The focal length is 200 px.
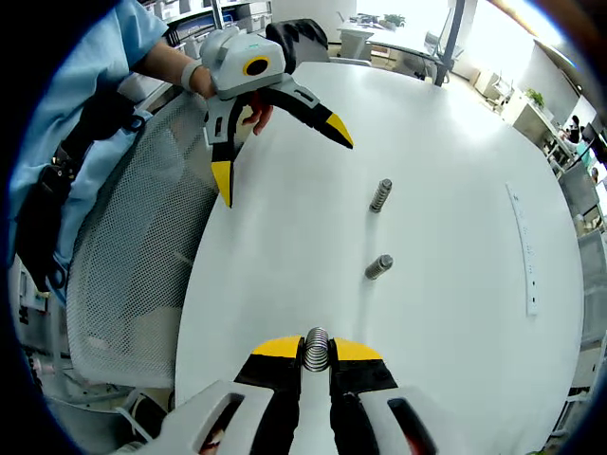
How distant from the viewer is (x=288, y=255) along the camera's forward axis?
0.794 feet

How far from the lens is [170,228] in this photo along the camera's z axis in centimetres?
25.1

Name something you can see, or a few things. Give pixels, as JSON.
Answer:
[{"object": "mesh office chair", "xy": [134, 275]}, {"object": "white power strip", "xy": [526, 248]}]

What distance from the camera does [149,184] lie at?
0.215 metres

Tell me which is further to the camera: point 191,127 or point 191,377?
point 191,127

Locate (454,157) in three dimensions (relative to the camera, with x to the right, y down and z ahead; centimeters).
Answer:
(28.5, -16.7, 30.2)

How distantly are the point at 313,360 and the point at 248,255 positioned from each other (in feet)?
0.567

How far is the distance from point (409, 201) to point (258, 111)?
0.816 ft

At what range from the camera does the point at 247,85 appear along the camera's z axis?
0.159 meters

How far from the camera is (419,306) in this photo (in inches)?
8.34

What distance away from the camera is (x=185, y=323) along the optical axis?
0.691 feet

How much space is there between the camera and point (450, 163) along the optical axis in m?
0.296

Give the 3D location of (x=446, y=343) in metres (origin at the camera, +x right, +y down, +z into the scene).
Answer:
(0.172, 0.132, 0.191)

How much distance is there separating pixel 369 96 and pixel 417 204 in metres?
0.323

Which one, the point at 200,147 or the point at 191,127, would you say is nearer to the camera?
the point at 191,127

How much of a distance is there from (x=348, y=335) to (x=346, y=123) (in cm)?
35.6

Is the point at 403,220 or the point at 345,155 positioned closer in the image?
the point at 403,220

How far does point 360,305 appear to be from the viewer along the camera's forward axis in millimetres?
217
